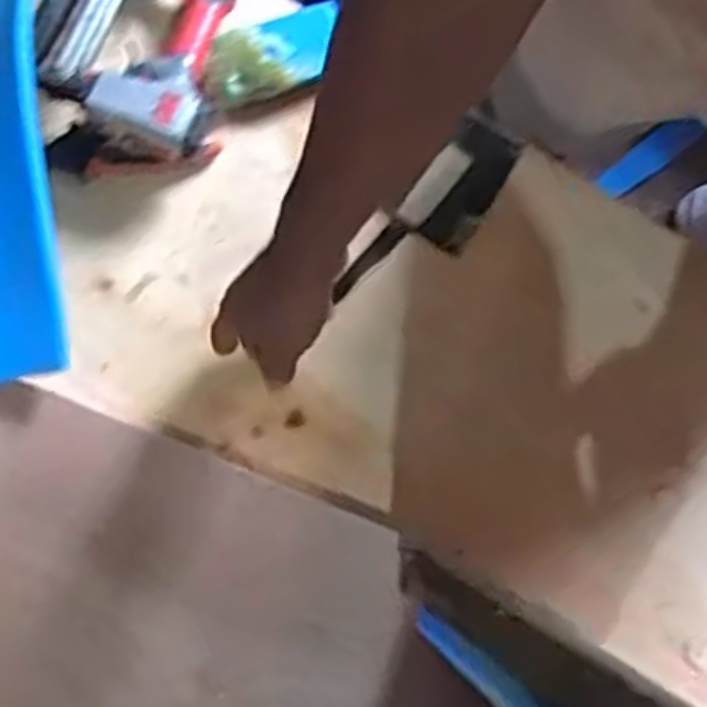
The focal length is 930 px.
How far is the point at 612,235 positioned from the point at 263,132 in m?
0.300

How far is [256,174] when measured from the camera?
755 millimetres

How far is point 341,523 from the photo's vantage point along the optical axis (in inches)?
29.36

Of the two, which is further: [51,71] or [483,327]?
[483,327]

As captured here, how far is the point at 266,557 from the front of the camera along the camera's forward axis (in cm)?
73.6

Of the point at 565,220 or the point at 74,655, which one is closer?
the point at 74,655

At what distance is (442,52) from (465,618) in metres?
0.349

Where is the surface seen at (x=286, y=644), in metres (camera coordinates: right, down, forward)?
(-0.055, 0.209, 0.726)

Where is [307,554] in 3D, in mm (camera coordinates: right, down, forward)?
(-39, 148, 740)

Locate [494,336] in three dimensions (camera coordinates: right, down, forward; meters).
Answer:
(0.109, -0.018, 0.783)

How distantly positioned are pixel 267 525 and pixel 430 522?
12.3cm

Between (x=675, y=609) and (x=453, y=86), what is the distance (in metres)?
0.484

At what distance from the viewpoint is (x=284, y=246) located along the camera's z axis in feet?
1.901

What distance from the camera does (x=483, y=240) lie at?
30.68 inches

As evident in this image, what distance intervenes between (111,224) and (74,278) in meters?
0.054

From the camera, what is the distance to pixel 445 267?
2.533 feet

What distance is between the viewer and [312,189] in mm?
542

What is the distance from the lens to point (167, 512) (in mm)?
728

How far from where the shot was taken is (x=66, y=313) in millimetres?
711

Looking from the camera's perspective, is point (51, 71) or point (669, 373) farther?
point (669, 373)

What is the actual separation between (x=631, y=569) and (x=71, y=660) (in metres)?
0.425
